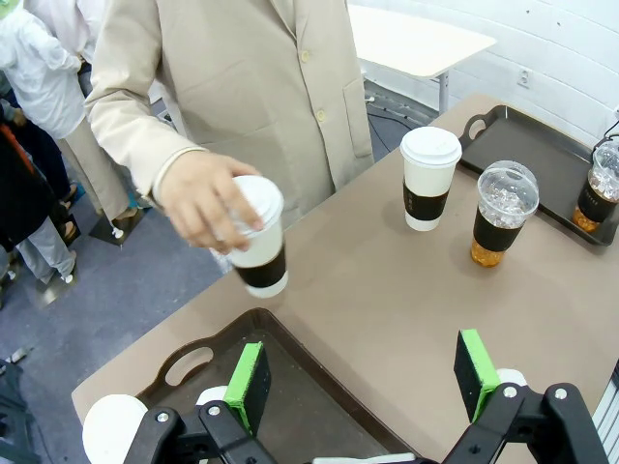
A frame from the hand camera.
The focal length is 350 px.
The actual distance between the spot at pixel (64, 31) and the spot at pixel (520, 104) is close to 245.6 cm.
Between the spot at pixel (143, 113) and the spot at pixel (210, 83), the distance is 11.2 cm.
The range offset of the spot at pixel (64, 31) beyond the spot at pixel (143, 113) is 64.2 cm.
In this image, the depth of the spot at pixel (41, 377) is roughly 139.2 cm.
